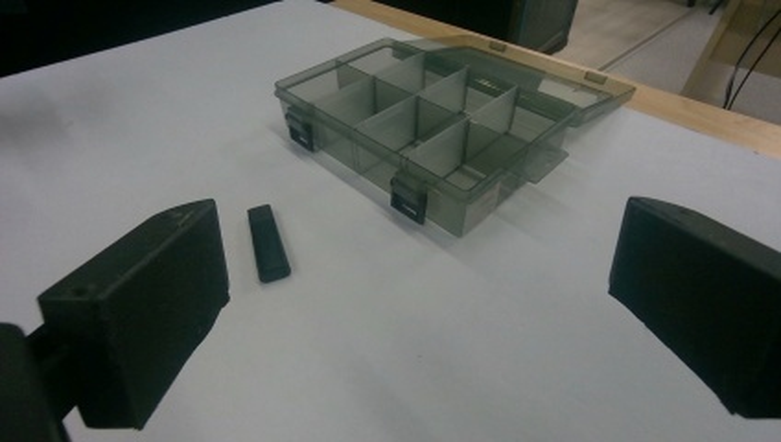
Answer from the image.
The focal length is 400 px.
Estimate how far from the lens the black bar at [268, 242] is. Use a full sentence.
From the viewpoint of this photo, the black bar at [268, 242] is 244 mm away.
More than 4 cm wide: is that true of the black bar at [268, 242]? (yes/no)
No.
